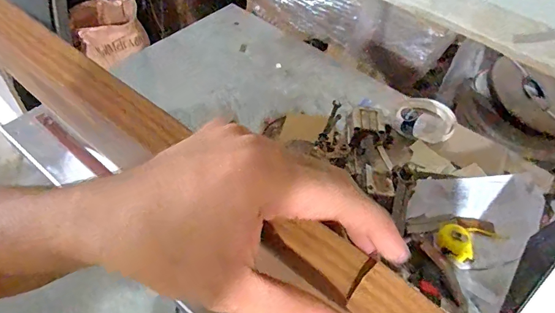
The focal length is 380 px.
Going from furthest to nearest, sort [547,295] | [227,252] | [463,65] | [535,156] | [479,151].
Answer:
[463,65], [535,156], [479,151], [547,295], [227,252]

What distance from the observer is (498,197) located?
2.825 feet

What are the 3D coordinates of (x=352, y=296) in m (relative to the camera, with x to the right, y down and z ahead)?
(0.040, 0.075, 0.204)

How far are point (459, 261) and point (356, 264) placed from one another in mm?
697

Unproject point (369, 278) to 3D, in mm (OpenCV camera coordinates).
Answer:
(49, 66, 206)

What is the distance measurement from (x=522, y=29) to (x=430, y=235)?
0.651 m

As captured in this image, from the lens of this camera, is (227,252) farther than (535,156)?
No

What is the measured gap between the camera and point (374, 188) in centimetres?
80.5

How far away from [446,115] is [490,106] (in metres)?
0.867

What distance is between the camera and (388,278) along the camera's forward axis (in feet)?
0.671

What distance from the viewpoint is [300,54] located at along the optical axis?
49.06 inches

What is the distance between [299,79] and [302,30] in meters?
1.004

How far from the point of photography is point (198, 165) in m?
0.184

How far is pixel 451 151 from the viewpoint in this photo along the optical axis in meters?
0.987

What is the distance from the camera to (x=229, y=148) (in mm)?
179

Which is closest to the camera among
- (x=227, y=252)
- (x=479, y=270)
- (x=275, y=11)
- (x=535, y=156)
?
(x=227, y=252)

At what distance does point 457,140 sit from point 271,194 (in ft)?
3.165

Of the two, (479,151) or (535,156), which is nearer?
(479,151)

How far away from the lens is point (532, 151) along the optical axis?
1.634 m

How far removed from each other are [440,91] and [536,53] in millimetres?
895

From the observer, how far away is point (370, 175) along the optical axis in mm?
822

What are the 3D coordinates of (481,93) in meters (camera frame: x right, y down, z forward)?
(0.954, -0.293, 1.787)

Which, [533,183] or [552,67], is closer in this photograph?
[533,183]
